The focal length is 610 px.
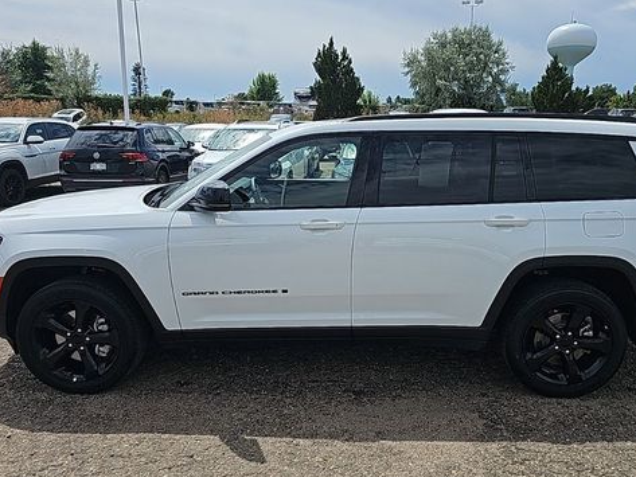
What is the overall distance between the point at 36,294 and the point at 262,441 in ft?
5.79

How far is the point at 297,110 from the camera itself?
53596 mm

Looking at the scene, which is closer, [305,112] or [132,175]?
[132,175]

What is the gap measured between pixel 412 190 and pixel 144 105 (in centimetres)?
4577

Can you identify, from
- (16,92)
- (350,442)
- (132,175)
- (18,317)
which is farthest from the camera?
(16,92)

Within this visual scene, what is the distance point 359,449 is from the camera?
3405mm

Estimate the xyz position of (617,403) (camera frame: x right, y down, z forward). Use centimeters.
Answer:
(196, 108, 385)

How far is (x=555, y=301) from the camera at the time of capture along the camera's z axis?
3788mm

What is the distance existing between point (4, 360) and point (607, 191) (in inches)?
177

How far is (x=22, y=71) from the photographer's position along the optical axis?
6110 centimetres

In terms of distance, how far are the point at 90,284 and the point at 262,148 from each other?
141 cm

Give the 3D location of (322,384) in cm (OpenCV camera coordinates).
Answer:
(3, 101, 419)

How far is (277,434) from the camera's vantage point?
141 inches

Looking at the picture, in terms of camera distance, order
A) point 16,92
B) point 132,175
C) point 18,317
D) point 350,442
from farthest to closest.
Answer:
1. point 16,92
2. point 132,175
3. point 18,317
4. point 350,442

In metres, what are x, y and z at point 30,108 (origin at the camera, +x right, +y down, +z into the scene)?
(-15.98, -7.25, 35.23)

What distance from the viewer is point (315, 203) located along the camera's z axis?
391cm

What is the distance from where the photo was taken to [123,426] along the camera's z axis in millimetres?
3720

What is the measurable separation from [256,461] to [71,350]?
5.08 feet

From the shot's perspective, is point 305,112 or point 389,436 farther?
point 305,112

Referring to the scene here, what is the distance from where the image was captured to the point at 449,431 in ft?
11.7

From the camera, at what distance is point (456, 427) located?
361 cm

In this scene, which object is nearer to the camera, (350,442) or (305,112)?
(350,442)

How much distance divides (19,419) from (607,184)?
3.97m
